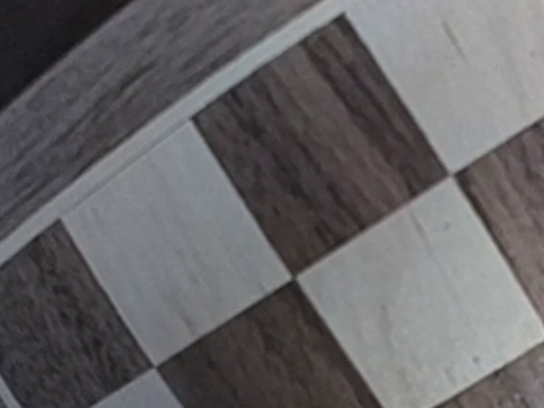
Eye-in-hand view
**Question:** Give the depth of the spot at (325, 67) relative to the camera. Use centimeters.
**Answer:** 10.1 centimeters, roughly.

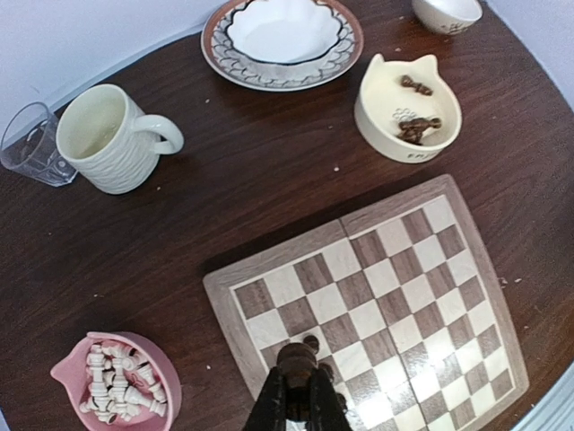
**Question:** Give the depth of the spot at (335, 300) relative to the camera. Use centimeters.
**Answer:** 27.3 centimeters, roughly.

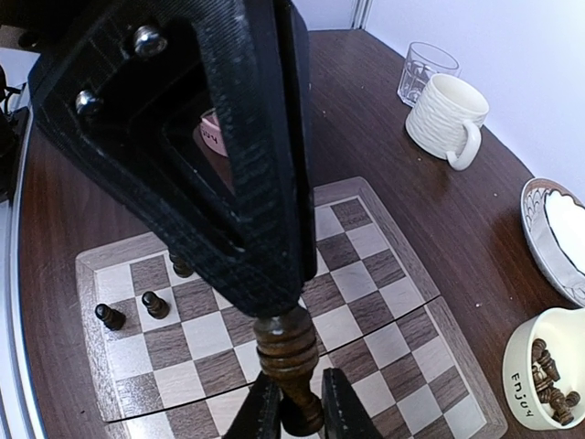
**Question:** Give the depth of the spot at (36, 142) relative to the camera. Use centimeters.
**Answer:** 31.8 centimeters, roughly.

